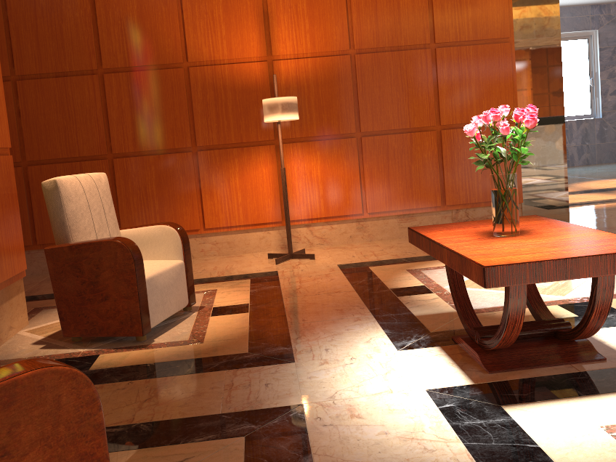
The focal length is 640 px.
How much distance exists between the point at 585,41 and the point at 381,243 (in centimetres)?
1042

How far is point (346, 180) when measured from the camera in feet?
20.7

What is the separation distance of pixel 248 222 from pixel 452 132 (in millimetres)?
2198

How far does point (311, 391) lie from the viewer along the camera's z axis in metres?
2.73

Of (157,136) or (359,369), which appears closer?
(359,369)

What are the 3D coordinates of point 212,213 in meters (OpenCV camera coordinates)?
(-0.93, -0.17, 6.25)

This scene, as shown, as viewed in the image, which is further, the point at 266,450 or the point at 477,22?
the point at 477,22

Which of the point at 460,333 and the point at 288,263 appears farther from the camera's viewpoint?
the point at 288,263

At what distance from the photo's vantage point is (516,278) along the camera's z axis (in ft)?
7.79

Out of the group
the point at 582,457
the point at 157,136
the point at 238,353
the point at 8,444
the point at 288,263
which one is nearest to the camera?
the point at 8,444

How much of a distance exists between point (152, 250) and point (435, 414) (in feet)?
7.83

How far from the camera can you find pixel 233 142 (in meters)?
6.18

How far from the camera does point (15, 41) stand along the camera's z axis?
5.90 metres

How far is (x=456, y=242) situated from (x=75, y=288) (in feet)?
7.05

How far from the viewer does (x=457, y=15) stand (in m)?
6.20

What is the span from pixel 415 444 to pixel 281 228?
429 cm

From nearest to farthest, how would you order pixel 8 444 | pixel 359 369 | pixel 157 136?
1. pixel 8 444
2. pixel 359 369
3. pixel 157 136

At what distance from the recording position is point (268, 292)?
15.2 feet

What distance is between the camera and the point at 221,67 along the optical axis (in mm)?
6081

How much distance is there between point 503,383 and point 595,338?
723 millimetres

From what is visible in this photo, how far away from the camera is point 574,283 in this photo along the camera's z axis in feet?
13.5

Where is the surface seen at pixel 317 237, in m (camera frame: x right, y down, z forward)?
(0.10, 0.07, 6.42)

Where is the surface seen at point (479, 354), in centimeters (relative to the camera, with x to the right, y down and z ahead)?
(76, 54, 288)
